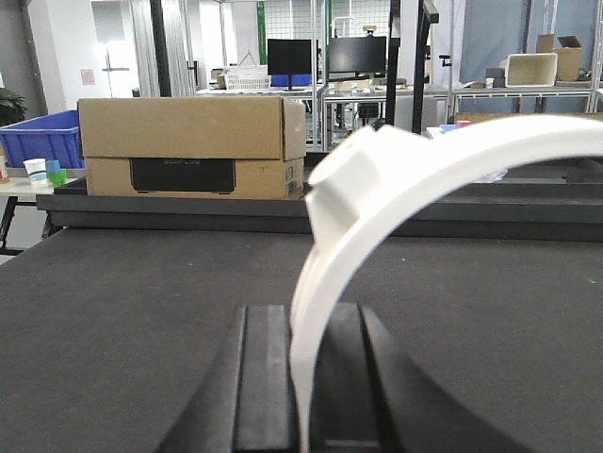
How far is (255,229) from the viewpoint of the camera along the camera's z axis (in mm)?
1022

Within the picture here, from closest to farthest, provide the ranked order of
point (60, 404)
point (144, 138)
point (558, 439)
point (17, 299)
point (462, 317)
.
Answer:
point (558, 439) < point (60, 404) < point (462, 317) < point (17, 299) < point (144, 138)

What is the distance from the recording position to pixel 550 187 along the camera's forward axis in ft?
3.632

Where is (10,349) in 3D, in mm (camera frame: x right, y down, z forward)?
(-400, 190, 646)

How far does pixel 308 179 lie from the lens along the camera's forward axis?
4.123ft

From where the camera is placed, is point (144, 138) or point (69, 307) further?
point (144, 138)

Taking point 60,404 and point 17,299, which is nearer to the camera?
point 60,404

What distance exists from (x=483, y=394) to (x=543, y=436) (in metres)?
0.071

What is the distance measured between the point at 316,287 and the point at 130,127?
3.368ft

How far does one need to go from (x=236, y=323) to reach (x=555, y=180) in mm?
1386

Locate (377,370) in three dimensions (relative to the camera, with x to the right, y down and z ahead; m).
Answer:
(0.013, 0.029, 0.084)

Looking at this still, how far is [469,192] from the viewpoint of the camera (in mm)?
1150

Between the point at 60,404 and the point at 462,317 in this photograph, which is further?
the point at 462,317

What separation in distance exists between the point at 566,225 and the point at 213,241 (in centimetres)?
69.9

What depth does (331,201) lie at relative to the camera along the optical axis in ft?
0.304

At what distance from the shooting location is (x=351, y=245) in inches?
3.24

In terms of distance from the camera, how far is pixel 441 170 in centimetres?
8.0

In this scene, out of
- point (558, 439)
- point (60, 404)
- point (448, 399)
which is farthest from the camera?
point (60, 404)

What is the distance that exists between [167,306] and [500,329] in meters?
0.494

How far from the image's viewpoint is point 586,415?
495 millimetres

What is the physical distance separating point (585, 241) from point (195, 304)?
0.741m

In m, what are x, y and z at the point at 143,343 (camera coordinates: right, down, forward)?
(-0.219, 0.182, 0.648)

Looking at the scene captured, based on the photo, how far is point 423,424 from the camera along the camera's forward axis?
6.9cm
